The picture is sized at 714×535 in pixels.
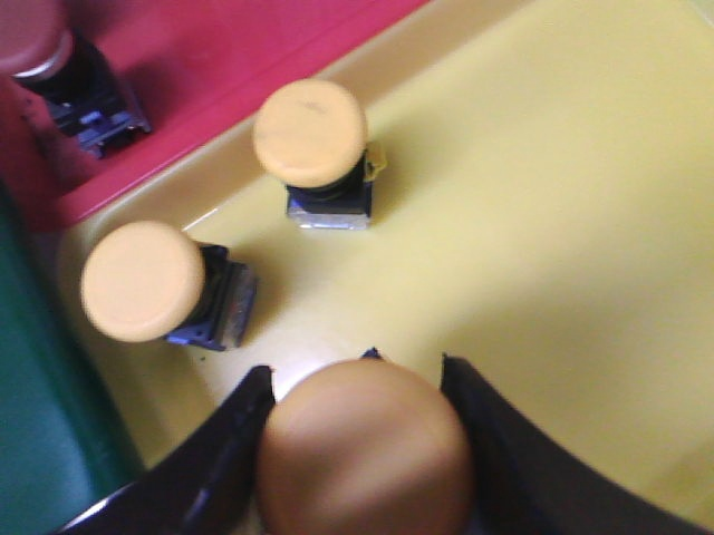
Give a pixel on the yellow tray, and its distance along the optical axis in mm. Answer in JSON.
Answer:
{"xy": [580, 222], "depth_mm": 242}

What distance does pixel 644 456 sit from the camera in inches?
8.56

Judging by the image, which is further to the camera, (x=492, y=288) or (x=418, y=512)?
(x=492, y=288)

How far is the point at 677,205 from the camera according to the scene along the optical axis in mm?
240

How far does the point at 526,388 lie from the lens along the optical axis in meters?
0.227

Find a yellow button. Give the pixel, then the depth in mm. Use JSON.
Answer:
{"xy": [366, 450], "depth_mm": 87}

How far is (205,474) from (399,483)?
1.16 inches

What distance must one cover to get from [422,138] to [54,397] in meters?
0.181

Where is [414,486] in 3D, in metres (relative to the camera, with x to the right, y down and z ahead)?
(0.009, 0.035, 0.084)

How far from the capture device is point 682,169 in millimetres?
244

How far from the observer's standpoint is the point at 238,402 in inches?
3.71

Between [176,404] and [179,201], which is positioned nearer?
[176,404]

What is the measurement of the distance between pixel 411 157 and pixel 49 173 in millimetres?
172

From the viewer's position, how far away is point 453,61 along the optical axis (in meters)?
0.266

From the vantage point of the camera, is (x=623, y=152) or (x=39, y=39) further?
(x=623, y=152)

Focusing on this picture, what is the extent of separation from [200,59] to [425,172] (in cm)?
12.7

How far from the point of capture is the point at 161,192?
0.779 feet

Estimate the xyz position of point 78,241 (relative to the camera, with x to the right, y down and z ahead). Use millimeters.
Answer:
(-113, -6, 227)

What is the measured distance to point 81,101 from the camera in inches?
9.13
